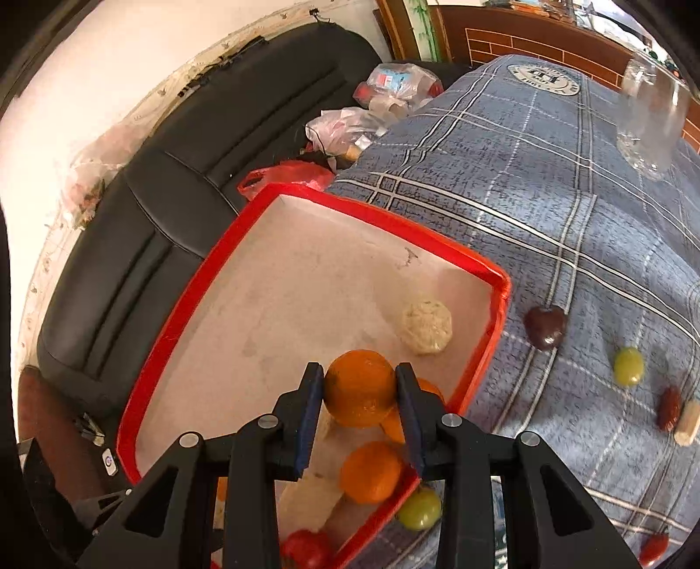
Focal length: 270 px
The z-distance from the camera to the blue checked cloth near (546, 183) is 156 millimeters.
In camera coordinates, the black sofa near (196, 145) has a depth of 586 millimeters.
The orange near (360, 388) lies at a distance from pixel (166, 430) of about 199 millimeters.
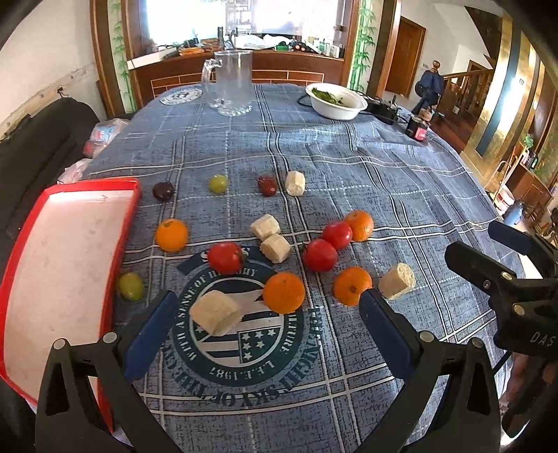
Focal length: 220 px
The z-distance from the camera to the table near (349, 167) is 324 millimeters.
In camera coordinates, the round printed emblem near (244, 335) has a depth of 169 millimeters.
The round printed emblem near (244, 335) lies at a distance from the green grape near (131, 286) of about 114 millimeters.
